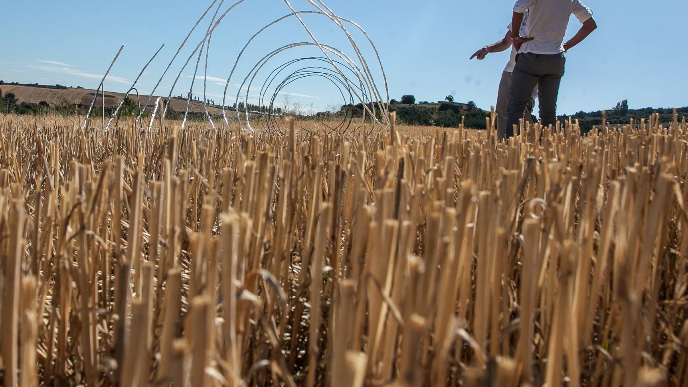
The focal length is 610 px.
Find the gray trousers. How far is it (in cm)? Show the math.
Position in the image: (527, 83)
Endpoints: (511, 135), (548, 54)
Size in pixels = sqrt((548 - 511)^2 + (135 - 54)^2) = 89 px
Physical size: about 71.0 cm
Distance from the camera = focal length * physical size / size in pixels = 610 * 71.0 / 89 = 486.6 cm
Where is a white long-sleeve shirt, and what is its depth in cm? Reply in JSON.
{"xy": [548, 14], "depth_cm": 469.5}
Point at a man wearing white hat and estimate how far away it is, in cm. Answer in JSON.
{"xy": [543, 39], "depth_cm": 475.2}
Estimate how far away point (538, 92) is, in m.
5.054
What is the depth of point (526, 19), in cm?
487.9
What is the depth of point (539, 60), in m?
4.780
